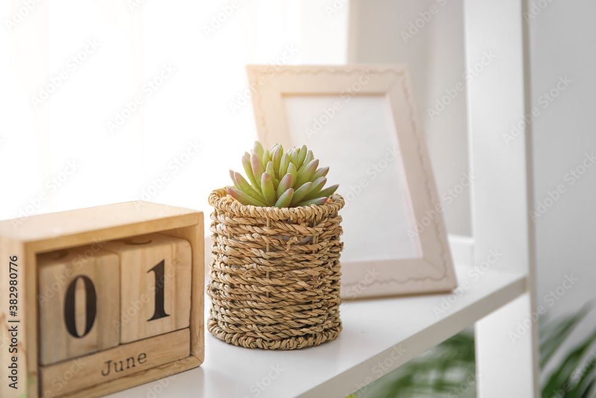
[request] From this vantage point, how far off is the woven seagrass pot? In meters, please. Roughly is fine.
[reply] 0.57
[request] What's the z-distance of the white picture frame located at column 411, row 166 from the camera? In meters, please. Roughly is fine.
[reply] 0.74
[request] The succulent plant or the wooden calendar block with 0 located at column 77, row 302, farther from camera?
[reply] succulent plant
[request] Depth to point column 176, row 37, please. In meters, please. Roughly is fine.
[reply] 0.72
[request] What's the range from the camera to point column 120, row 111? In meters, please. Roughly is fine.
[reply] 0.68
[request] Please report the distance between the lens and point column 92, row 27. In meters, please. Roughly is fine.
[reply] 0.66
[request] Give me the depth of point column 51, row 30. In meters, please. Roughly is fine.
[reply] 0.63
